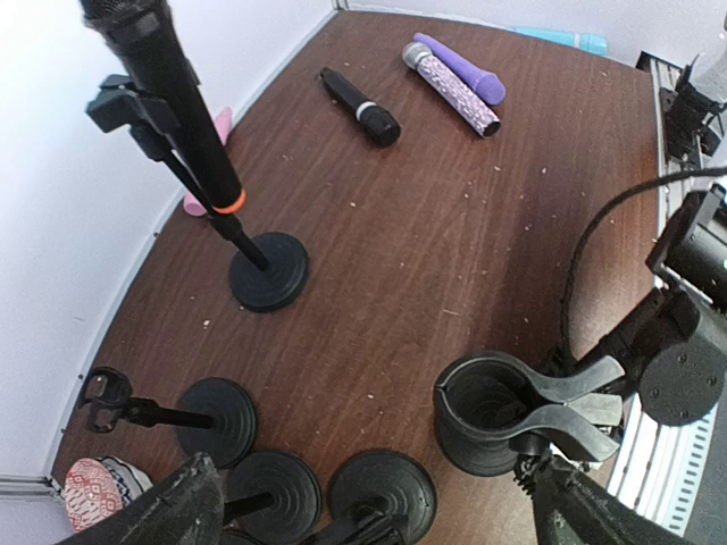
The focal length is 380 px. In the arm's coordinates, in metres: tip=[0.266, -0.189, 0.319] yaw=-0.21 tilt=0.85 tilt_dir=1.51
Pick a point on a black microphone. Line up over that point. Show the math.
Black microphone: pixel (138, 28)
Spot straight below the gripper: (427, 453)
Error right in the image ≈ -0.115 m
Error up in the image ≈ 0.183 m
Image right, in the arm's axes = (cos(yaw), sin(yaw)) = (cos(-0.21), sin(-0.21)) = (0.978, -0.208)
Image up, in the arm's axes = (-sin(yaw), cos(yaw)) = (0.208, 0.978)
Move = error right × image right + error up × image up = -0.115 × (0.978, -0.208) + 0.183 × (0.208, 0.978) = (-0.074, 0.203) m
Target = tip + move = (0.266, -0.189) + (-0.074, 0.203) = (0.192, 0.014) m
Length of the move = √((-0.074)² + 0.203²) = 0.216 m
Lined up to begin with (within 0.02 m)? 0.216 ≥ 0.02, so no
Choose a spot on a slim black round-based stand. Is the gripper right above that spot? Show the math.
Slim black round-based stand: pixel (268, 290)
Spot straight below the gripper: (427, 453)
Error right in the image ≈ -0.185 m
Error up in the image ≈ 0.187 m
Image right, in the arm's axes = (cos(yaw), sin(yaw)) = (cos(-0.21), sin(-0.21)) = (0.978, -0.208)
Image up, in the arm's axes = (-sin(yaw), cos(yaw)) = (0.208, 0.978)
Move = error right × image right + error up × image up = -0.185 × (0.978, -0.208) + 0.187 × (0.208, 0.978) = (-0.142, 0.221) m
Target = tip + move = (0.266, -0.189) + (-0.142, 0.221) = (0.124, 0.032) m
Length of the move = √((-0.142)² + 0.221²) = 0.263 m
Lined up (within 0.02 m)? 0.263 ≥ 0.02, so no
